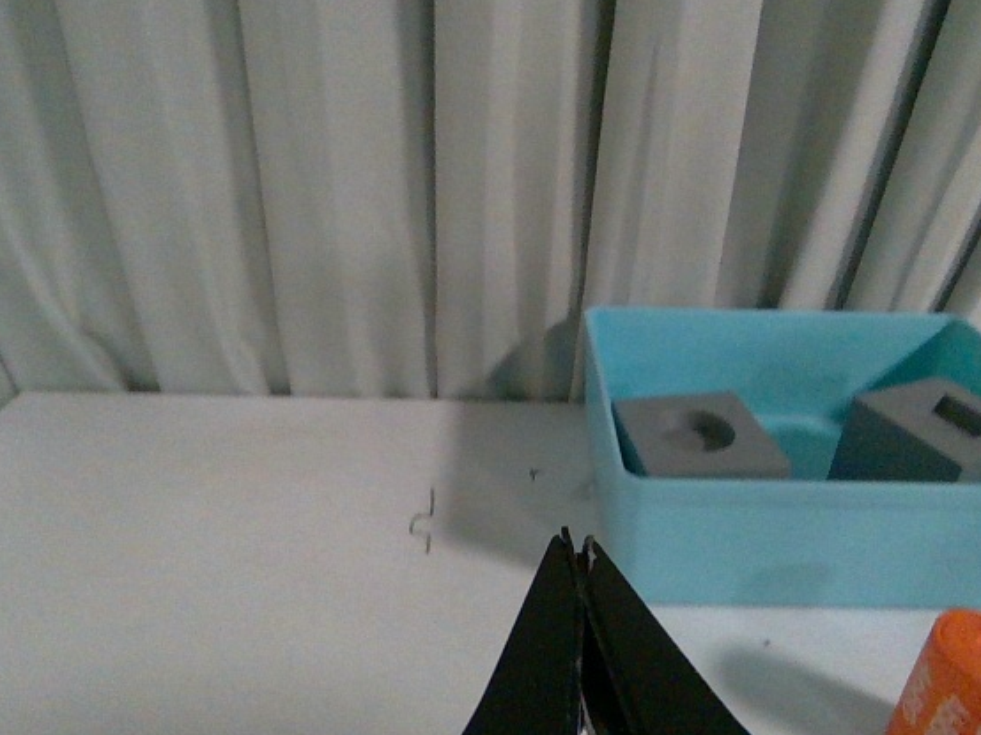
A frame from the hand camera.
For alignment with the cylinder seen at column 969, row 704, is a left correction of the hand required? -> No
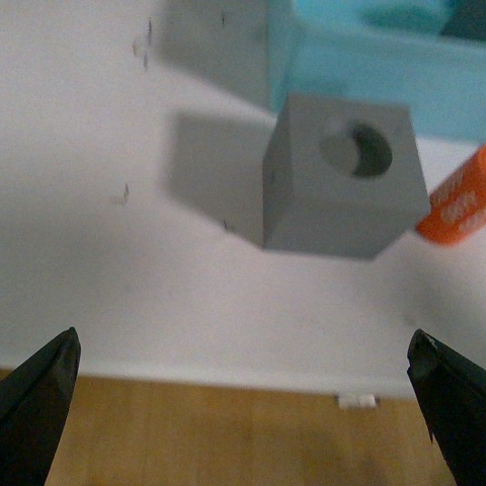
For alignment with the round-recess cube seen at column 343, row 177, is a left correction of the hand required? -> No
